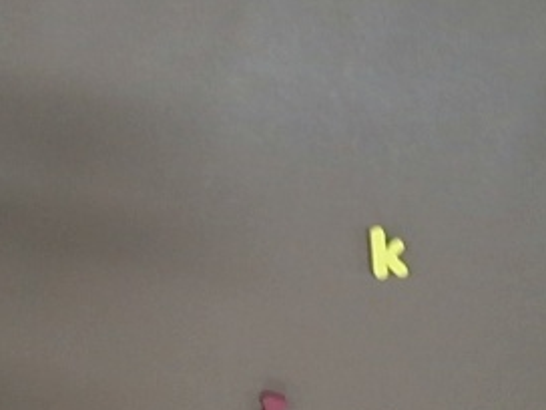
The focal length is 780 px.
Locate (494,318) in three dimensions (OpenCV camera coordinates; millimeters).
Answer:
(146, 74, 545)

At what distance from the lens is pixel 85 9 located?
485 millimetres

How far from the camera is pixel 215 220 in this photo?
0.52 metres

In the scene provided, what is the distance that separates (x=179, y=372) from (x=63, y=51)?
0.745ft

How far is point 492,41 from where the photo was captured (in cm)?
51.8

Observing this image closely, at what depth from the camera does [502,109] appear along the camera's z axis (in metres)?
0.53

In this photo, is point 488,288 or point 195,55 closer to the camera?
point 195,55

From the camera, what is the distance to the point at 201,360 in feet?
1.73

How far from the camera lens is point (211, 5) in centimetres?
49.4

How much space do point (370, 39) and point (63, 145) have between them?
21.2 centimetres

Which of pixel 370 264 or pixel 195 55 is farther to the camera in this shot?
pixel 370 264

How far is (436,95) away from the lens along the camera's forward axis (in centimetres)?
51.9

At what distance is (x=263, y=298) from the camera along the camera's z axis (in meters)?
0.53

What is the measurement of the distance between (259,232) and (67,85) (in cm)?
15.9

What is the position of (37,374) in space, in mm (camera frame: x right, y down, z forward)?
(-159, 114, 516)

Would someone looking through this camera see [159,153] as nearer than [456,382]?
Yes

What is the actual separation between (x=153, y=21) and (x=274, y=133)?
0.11 m

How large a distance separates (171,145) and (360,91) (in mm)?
128

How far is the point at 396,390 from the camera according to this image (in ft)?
1.79

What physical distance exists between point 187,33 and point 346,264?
0.18 meters

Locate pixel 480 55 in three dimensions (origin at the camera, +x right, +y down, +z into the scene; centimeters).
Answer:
(13.3, -9.8, 51.8)
